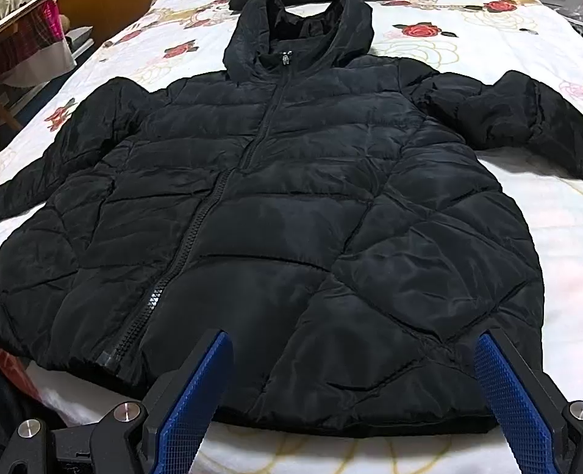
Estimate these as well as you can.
Depth reading at the point at 74,12? Use cm. Round it. Just the number. 147
I want the one farther from the camera, the point at 482,238 or the point at 141,23. point at 141,23
what is distance of the point at 262,154 to the camera
Use cm. Round it. Just the number. 39
the point at 298,105 vs the point at 427,257, which is further away point at 298,105
I want to know how far the point at 482,238 is from the point at 141,23. Use cm. Round it. Just the number. 146
